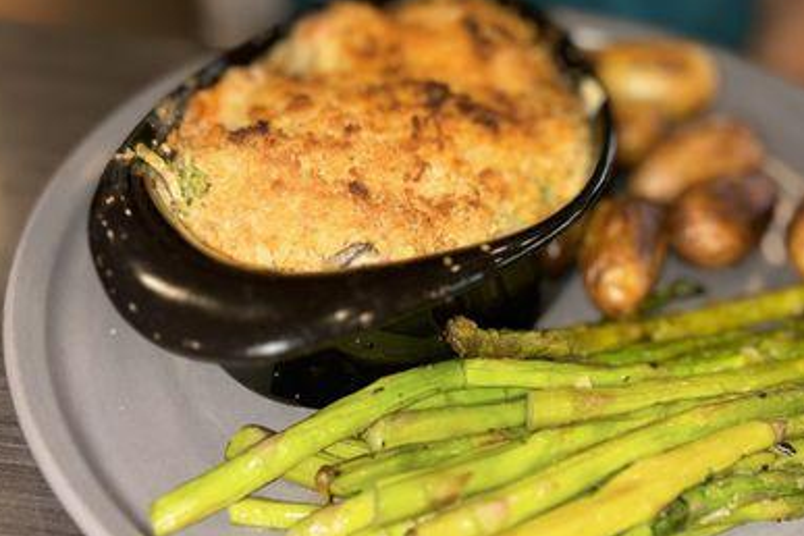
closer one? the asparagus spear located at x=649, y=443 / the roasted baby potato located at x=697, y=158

The asparagus spear.

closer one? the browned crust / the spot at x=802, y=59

The browned crust.

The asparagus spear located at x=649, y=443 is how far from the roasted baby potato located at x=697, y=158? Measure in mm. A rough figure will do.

Around 171mm.

